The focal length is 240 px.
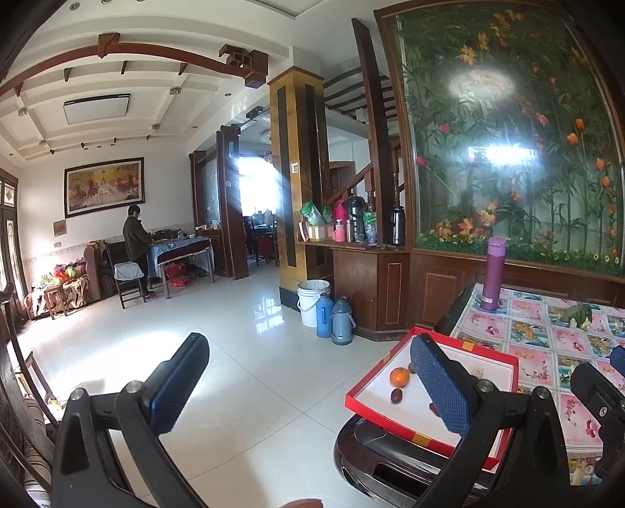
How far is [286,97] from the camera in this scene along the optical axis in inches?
78.34

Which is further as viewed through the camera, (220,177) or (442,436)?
(220,177)

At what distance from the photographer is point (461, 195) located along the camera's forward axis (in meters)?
1.318

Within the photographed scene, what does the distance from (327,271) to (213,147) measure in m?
3.447

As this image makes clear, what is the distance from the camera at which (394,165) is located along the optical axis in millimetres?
1722

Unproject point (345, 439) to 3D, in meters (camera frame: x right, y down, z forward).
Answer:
(0.053, 0.258, 0.285)

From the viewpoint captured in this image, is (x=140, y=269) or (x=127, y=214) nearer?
(x=140, y=269)

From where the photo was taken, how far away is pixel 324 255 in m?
2.413

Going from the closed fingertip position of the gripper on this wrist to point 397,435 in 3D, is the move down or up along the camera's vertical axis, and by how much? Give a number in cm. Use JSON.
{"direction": "down", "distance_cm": 19.9}

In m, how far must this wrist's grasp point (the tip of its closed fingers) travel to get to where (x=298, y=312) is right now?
2.365

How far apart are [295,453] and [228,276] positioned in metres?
3.284

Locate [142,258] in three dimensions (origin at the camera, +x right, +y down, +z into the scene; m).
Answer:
(-2.352, -0.076, 2.798)

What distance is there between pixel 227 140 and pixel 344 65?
2095 millimetres

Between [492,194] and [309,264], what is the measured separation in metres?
1.694

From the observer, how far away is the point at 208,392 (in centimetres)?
127.9

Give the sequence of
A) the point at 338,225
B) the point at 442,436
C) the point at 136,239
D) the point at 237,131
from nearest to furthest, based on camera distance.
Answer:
the point at 442,436 < the point at 338,225 < the point at 136,239 < the point at 237,131

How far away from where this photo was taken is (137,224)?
8.637 ft

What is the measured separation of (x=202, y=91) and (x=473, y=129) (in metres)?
3.289

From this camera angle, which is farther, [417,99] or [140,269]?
[140,269]

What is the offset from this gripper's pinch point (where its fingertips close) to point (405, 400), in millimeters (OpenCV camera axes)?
(152, 181, 186)

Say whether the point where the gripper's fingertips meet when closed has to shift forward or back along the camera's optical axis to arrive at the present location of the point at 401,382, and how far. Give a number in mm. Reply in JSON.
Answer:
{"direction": "forward", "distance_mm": 209}

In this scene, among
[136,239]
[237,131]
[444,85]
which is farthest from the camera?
[237,131]

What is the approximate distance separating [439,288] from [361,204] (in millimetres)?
934

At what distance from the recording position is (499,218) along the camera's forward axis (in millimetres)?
1165

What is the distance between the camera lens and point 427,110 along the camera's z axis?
1.301 m

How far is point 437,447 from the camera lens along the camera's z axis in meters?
0.209

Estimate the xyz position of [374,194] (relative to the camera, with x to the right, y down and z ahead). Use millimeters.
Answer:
(505, -541, 1780)
